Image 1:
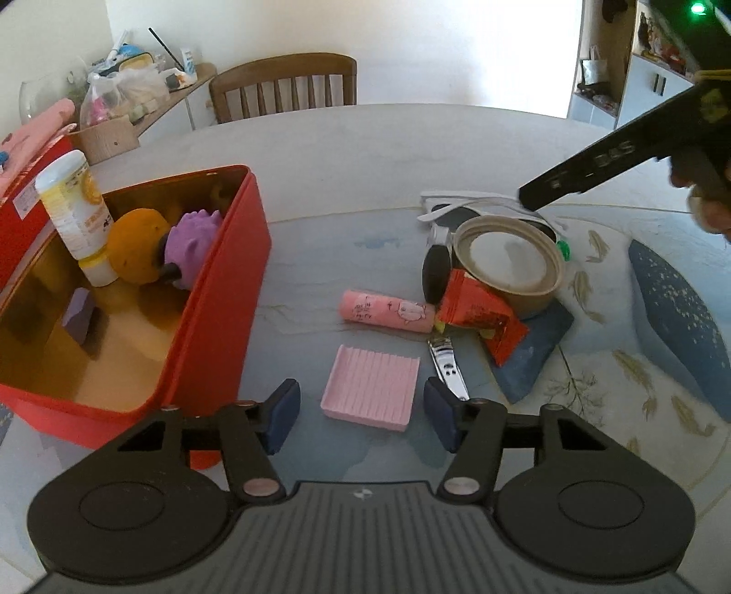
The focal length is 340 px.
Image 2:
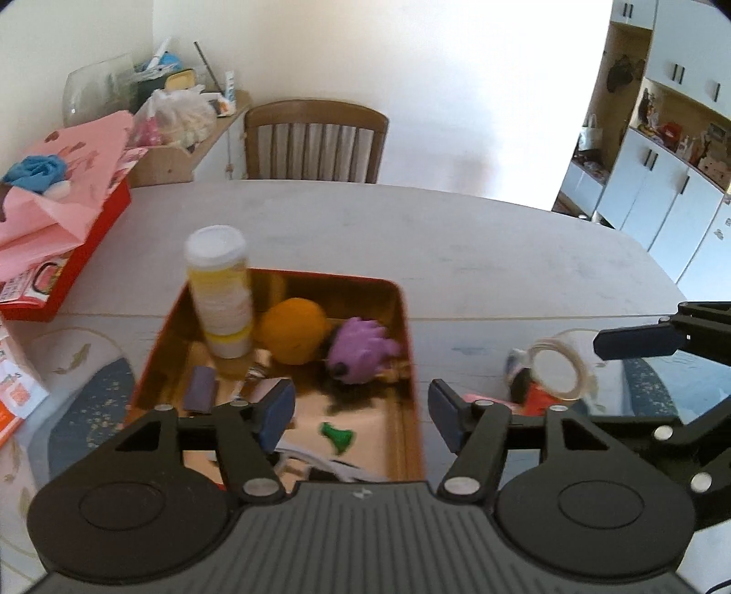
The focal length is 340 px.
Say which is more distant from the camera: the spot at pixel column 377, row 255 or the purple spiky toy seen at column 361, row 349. That would be the spot at pixel column 377, row 255.
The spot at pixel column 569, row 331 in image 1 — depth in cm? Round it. Approximately 19 centimetres.
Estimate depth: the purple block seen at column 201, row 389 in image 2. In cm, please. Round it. I'd estimate 23 centimetres.
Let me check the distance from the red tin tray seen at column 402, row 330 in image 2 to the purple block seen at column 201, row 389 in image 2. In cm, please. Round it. Straight line: 16 centimetres.
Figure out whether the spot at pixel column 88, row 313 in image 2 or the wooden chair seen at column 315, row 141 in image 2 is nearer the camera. Closer: the spot at pixel column 88, row 313 in image 2
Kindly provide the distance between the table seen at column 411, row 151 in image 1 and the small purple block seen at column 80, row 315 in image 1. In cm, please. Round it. I'd say 35 centimetres.
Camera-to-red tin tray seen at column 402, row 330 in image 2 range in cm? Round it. Around 26 centimetres.
